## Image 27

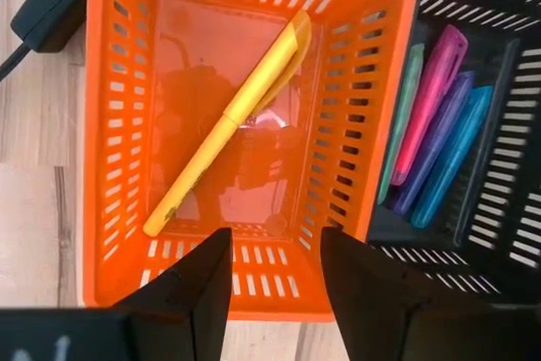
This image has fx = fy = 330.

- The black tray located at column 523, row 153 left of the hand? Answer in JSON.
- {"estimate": false}
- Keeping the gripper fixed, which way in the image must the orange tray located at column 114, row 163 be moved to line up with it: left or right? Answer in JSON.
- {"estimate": "right"}
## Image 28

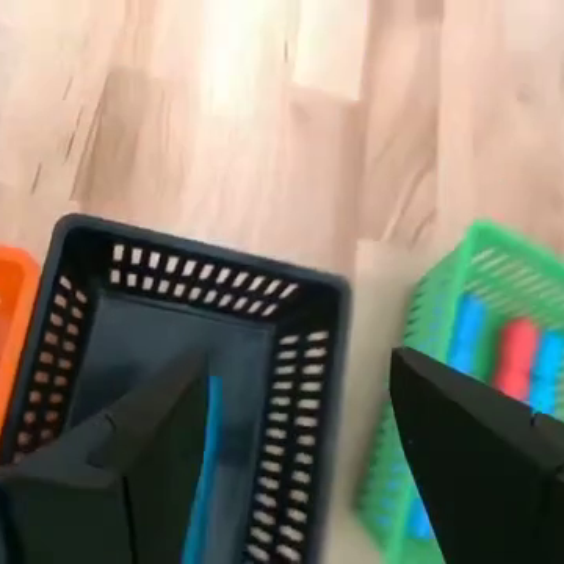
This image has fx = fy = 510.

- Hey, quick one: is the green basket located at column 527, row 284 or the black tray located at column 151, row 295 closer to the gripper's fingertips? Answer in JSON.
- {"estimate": "black tray"}
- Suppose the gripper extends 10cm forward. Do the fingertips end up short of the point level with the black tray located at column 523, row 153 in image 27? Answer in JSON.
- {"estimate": false}
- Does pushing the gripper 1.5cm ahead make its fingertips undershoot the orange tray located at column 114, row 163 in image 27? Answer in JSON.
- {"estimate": true}
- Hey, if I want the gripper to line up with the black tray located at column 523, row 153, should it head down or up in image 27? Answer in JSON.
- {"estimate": "up"}
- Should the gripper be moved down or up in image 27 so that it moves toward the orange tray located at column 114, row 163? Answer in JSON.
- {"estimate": "up"}
